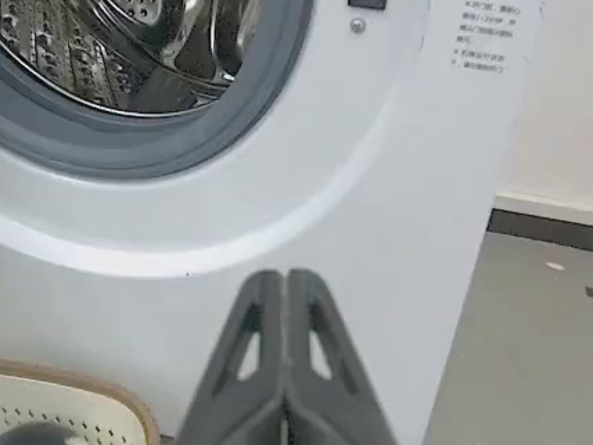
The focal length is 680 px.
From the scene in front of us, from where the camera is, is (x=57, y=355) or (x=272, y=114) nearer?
(x=272, y=114)

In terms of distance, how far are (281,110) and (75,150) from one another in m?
0.176

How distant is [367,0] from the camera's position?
0.414 metres

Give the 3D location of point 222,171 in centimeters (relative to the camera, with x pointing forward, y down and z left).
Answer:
(50.9, -3.8, 5.5)

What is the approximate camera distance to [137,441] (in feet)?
1.814

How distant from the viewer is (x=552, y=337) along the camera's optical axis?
913 mm

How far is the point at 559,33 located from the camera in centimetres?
88.2

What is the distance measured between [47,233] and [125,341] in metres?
0.120

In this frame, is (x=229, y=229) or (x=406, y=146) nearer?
(x=406, y=146)

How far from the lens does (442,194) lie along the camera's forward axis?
453 mm

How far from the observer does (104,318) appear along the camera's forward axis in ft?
1.980

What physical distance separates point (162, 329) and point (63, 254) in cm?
10.7

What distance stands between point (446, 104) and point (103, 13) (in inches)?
22.14

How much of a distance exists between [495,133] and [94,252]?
1.116ft

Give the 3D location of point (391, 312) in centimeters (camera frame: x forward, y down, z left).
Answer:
(51.8, 6.9, -7.2)

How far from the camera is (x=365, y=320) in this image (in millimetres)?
528

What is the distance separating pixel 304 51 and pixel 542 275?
71.0 cm

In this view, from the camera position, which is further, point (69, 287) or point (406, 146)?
point (69, 287)

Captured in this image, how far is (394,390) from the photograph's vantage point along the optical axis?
0.563m

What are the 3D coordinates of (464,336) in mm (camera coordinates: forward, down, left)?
(898, 150, -221)

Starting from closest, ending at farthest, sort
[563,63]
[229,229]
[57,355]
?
[229,229]
[57,355]
[563,63]

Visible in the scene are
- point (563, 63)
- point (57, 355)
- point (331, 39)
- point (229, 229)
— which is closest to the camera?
point (331, 39)

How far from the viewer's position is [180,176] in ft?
1.708
